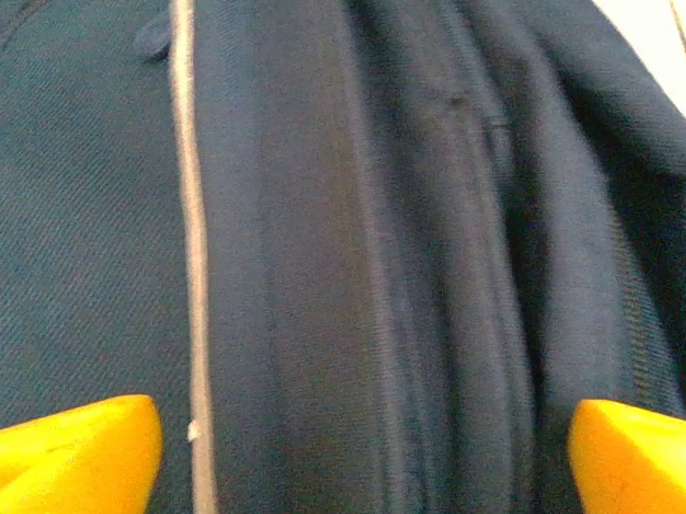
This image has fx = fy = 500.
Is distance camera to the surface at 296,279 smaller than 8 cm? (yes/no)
no

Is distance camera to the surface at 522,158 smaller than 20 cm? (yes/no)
yes

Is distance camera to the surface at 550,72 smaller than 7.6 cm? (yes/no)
no

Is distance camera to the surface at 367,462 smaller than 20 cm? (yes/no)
yes

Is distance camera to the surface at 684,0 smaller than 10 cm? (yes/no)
no

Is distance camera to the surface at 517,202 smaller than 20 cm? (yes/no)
yes

